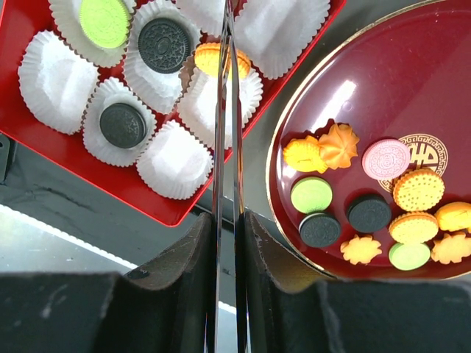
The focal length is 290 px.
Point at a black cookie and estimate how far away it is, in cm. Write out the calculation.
Location: (164, 42)
Edge pixels: (141, 31), (186, 59)
Span in pixels = √((186 − 141)² + (59 − 31)²) = 53 px
Physical span ≈ 4.4 cm
Distance from the camera = focal length × physical span / span in pixels = 290 × 4.4 / 53 = 24.1 cm
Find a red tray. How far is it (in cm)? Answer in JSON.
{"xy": [25, 18], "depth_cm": 22.8}
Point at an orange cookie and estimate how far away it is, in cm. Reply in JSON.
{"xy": [449, 250], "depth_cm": 32.8}
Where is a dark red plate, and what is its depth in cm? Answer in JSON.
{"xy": [396, 81], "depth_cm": 26.3}
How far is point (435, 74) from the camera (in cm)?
25.7
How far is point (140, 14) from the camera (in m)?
0.240
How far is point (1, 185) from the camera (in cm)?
34.6
